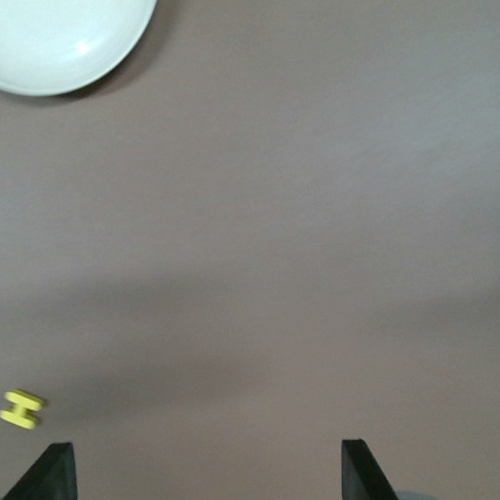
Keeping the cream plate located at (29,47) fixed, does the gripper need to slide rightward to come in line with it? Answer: No
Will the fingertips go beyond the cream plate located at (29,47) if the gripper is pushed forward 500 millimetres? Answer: Yes
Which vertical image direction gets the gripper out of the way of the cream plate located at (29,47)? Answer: Down
